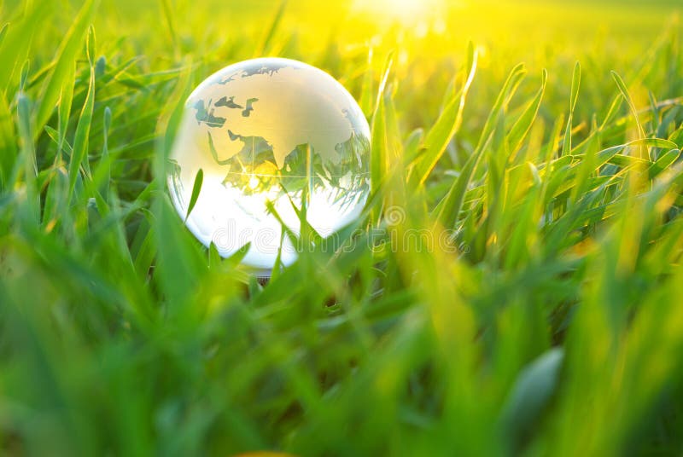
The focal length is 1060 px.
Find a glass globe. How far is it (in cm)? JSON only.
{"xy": [270, 157], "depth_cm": 42.3}
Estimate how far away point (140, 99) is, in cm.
55.4
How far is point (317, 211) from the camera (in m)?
0.429
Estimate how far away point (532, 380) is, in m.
0.293
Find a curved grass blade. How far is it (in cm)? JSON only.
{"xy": [83, 122], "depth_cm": 41.0}
